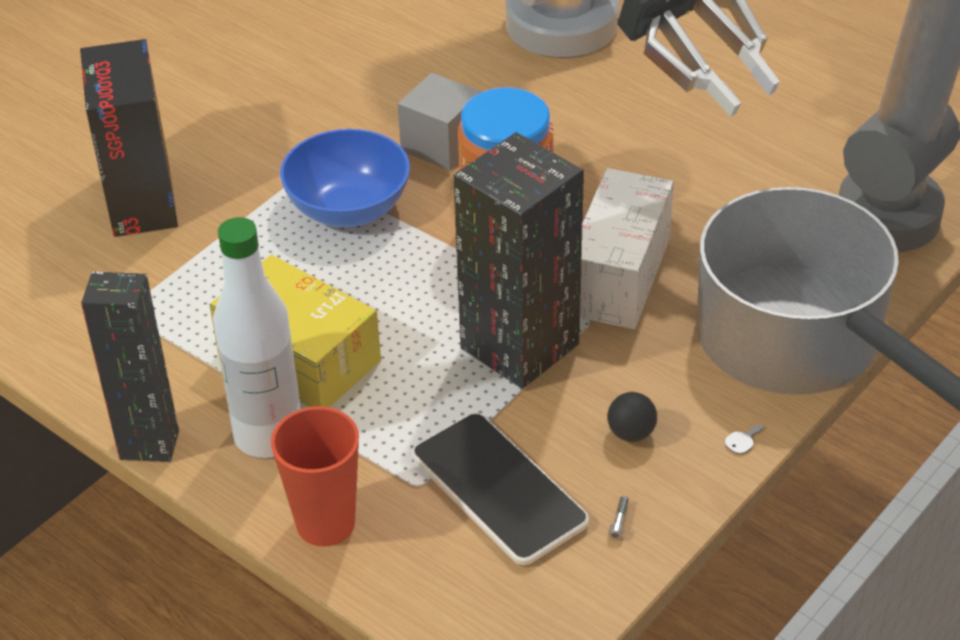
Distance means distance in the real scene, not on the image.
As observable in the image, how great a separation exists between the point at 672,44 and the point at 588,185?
0.207 m

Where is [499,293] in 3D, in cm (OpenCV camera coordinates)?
(1.6, -2.2, 149.6)

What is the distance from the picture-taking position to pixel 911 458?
2.619 m

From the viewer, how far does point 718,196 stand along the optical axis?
1739mm

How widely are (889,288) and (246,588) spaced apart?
1.243m

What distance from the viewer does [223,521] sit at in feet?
4.784

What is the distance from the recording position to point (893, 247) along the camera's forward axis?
60.61 inches

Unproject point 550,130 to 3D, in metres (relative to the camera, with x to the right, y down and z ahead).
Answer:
(0.064, -0.173, 1.617)

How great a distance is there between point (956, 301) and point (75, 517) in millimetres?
1418

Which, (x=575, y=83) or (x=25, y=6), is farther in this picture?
(x=25, y=6)

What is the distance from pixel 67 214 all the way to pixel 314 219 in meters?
0.253

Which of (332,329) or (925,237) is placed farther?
(925,237)

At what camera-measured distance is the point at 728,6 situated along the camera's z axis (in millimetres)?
1619

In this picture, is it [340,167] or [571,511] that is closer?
[571,511]

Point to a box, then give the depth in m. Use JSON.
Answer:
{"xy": [131, 365], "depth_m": 1.424}

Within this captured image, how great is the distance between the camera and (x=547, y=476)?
1472 millimetres

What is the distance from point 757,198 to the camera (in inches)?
62.97

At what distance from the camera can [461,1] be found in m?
1.988

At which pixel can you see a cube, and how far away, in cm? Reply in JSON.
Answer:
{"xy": [433, 120], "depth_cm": 174.3}
